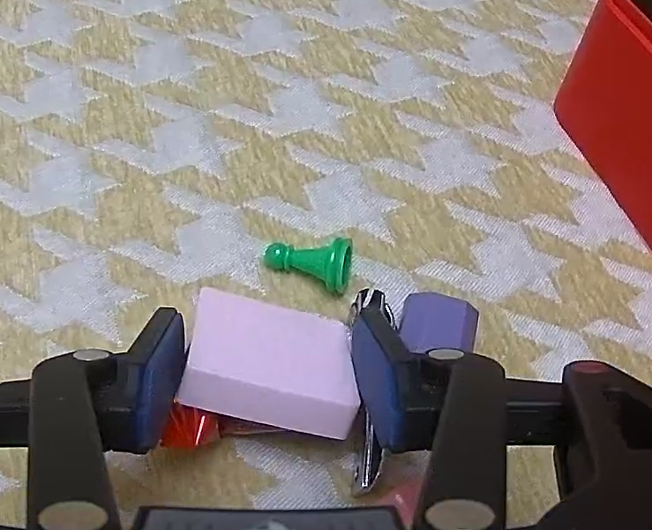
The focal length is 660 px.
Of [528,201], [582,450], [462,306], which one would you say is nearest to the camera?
[582,450]

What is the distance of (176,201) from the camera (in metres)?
0.21

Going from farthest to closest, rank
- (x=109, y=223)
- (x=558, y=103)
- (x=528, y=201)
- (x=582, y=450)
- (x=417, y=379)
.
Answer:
1. (x=558, y=103)
2. (x=528, y=201)
3. (x=109, y=223)
4. (x=417, y=379)
5. (x=582, y=450)

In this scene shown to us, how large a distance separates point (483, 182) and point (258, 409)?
0.13 m

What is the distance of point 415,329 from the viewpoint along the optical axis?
17.8 cm

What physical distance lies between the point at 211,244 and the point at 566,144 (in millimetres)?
142

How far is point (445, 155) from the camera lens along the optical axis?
0.766 ft

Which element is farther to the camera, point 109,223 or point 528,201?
point 528,201

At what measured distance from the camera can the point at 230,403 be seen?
0.466ft

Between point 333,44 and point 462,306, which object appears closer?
point 462,306

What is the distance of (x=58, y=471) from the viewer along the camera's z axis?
0.231 ft

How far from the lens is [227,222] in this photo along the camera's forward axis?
8.19 inches

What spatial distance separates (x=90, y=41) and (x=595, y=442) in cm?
24.0

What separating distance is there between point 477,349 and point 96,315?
11.2 centimetres

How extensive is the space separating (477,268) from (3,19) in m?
0.22

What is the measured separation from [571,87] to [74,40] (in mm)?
200

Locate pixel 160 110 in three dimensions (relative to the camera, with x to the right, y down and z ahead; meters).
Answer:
(-0.060, -0.055, 0.229)

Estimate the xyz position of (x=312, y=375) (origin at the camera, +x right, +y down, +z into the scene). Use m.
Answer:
(-0.003, 0.025, 0.147)

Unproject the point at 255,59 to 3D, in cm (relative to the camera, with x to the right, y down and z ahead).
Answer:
(-2.7, -8.0, 24.8)

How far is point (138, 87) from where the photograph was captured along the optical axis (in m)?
0.23

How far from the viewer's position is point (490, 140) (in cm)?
24.0

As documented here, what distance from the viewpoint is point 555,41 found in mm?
277
